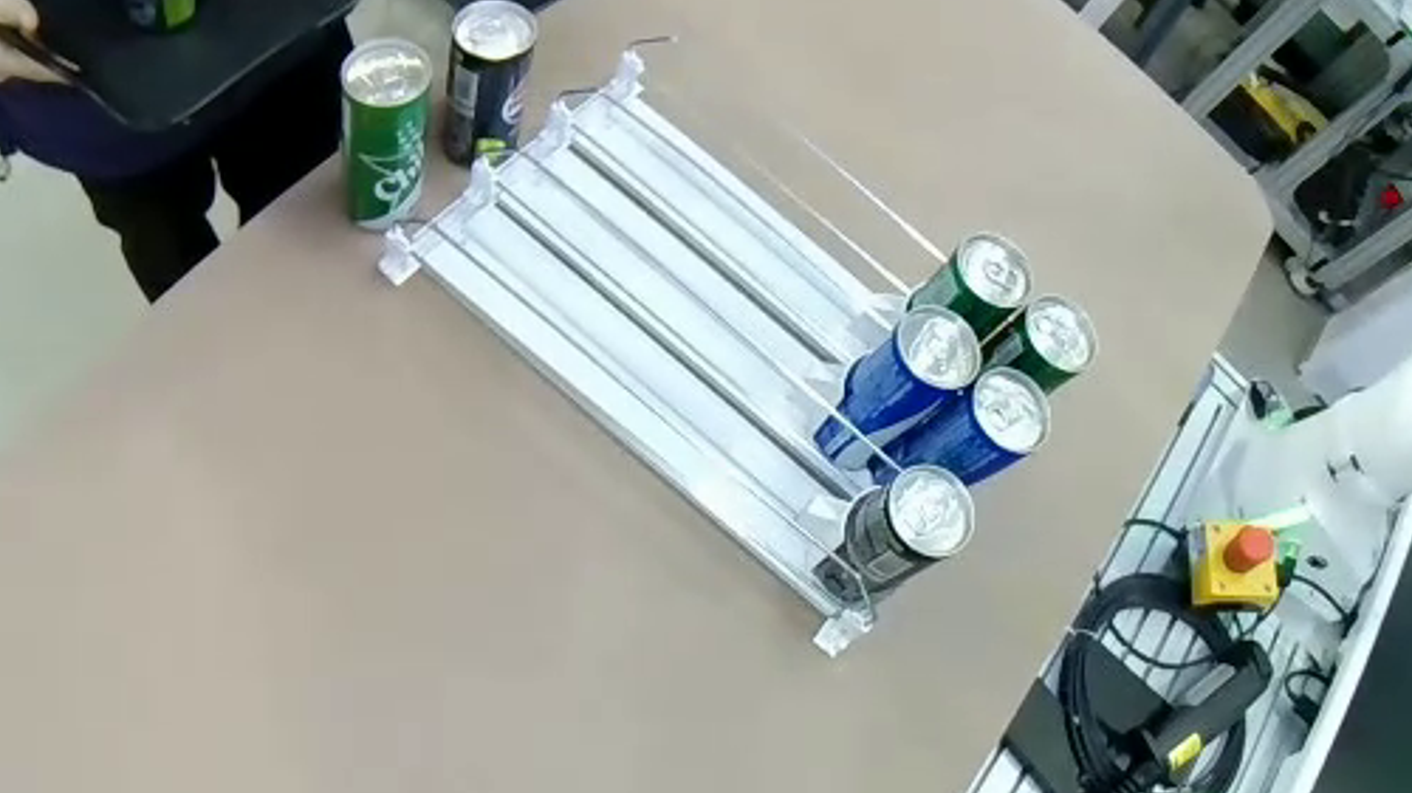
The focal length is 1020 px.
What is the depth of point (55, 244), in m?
1.33
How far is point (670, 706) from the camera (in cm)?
59.0
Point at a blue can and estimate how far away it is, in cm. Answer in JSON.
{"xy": [927, 359], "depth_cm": 54.8}
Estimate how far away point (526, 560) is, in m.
0.58
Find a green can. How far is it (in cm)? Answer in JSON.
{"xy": [388, 74], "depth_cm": 48.8}
